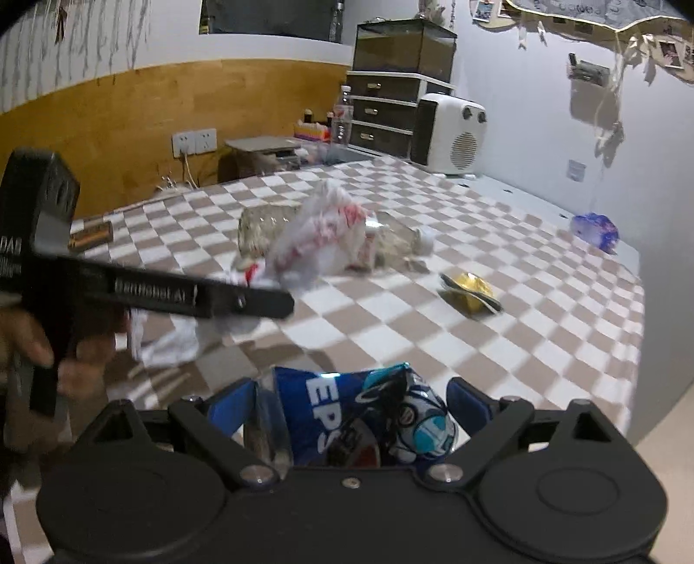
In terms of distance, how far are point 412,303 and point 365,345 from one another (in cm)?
8.4

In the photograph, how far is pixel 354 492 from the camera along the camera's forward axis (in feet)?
0.172

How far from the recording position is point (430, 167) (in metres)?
0.773

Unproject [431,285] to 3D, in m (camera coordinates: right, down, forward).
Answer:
(0.088, -0.019, 0.362)

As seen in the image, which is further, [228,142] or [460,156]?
[228,142]

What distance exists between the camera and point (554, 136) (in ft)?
2.390

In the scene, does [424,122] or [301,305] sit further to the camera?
[424,122]

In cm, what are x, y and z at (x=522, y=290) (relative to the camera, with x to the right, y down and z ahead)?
(21.4, -1.5, 37.3)

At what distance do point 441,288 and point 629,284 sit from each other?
15.95 inches

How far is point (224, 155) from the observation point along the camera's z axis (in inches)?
41.87

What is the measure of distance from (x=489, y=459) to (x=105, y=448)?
3.41 inches

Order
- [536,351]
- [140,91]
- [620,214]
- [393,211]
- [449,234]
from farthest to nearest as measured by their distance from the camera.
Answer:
[140,91] → [620,214] → [393,211] → [449,234] → [536,351]

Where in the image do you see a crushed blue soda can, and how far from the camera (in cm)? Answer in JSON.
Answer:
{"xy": [360, 417], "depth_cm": 11.6}

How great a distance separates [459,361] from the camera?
0.873ft

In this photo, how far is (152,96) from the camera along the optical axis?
0.759 meters

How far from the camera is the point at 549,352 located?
0.923 ft

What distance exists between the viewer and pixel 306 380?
11.8 centimetres

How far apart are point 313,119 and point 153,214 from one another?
99.2cm
